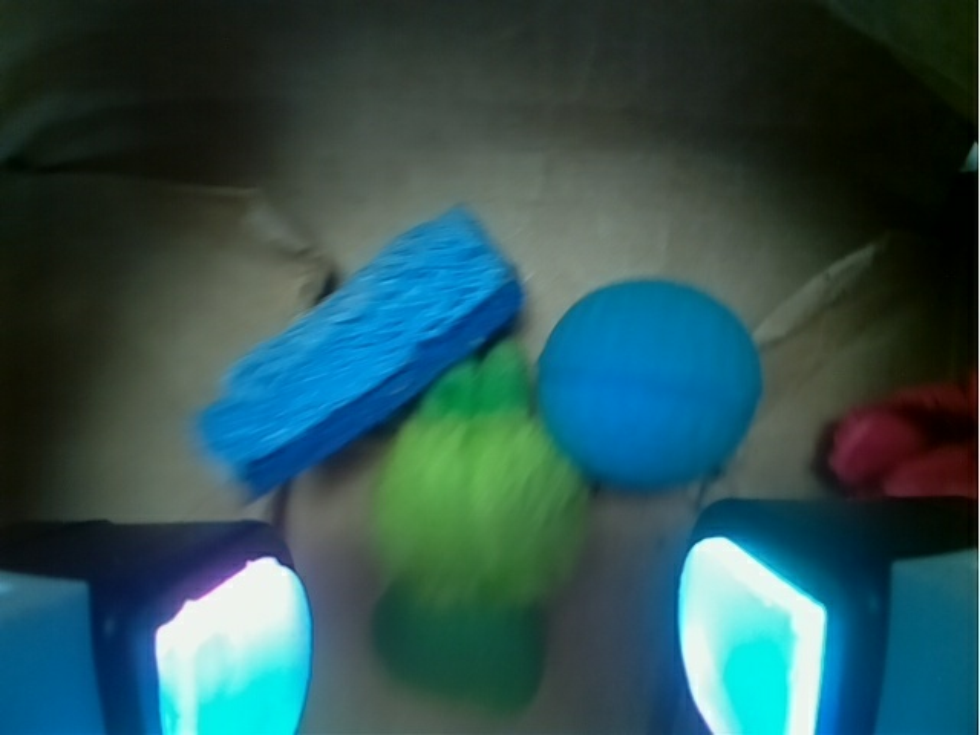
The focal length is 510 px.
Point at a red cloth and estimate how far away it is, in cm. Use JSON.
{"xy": [907, 444], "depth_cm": 8.5}
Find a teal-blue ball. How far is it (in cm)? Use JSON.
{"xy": [648, 368], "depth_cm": 8.3}
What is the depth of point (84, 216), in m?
0.128
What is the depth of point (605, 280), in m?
0.115
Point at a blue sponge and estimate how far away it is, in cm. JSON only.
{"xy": [434, 297], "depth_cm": 9.5}
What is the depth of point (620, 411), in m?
0.084
